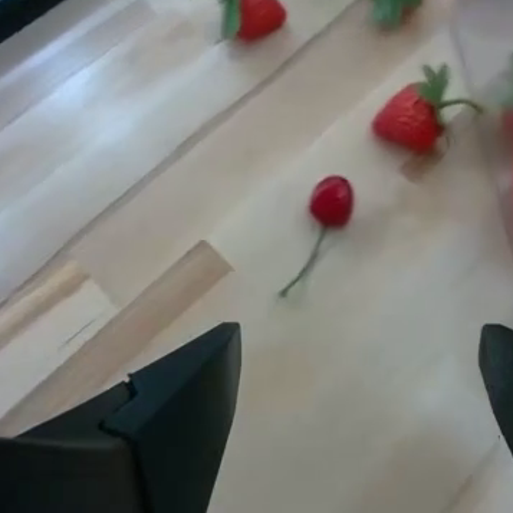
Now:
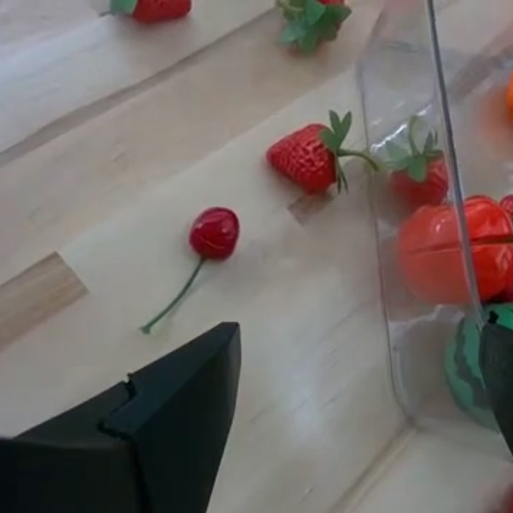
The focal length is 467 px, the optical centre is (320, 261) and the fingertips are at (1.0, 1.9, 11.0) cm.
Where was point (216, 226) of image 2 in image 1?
[330, 193]
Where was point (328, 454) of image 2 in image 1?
[472, 408]
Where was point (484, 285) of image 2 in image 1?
out of view
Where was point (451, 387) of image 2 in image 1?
out of view
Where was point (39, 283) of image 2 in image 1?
[194, 266]
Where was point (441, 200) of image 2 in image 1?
out of view
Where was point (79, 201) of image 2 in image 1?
[217, 195]
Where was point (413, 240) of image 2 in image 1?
out of view
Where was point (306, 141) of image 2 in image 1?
[405, 100]
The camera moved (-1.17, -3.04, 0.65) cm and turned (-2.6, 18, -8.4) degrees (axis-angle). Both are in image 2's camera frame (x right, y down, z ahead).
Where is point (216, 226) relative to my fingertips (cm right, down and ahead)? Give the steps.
Same point in image 1: (330, 193)
Lens distortion: small
Corrected for the turn = (330, 193) rotated by (2.6, -18, 8.4) degrees = (191, 159)
Shift in y = 159 - 226 = -67 px
Pixels from centre = 159 - 261 = -102 px
Depth = (focal length × move down - pixels from centre × move ahead) / shift = (467 × (-3.04) - (-102) × 0.65) / (-67) = (-1419.68 - (-66.3)) / (-67) = -1353.38 / (-67) = 20.2 cm
Right of the camera = (x - centre x) × depth / focal length = (216 - 320) × 20.2 / 467 = -4.5 cm
Down from the camera = (y - centre y) × depth / focal length = (226 - 261) × 20.2 / 467 = -1.5 cm
Offset = (right, down, depth) - fingertips = (-4.5, -1.5, 20.2) - (1.0, 1.9, 11.0) = (-5.5, -3.4, 9.2) cm
Would closing now pinch that exact spot? no
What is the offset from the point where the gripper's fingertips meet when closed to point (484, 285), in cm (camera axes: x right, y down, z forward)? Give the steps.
Same point in image 1: out of view, so can't triangulate
Estimated depth ≈ 20.7 cm
Right of the camera = (x - centre x) × depth / focal length = (484 - 320) × 20.7 / 467 = 7.3 cm
Down from the camera = (y - centre y) × depth / focal length = (285 - 261) × 20.7 / 467 = 1.1 cm
Offset = (right, down, depth) - fingertips = (7.3, 1.1, 20.7) - (1.0, 1.9, 11.0) = (6.3, -0.8, 9.7) cm
Would closing now pinch that exact spot? no
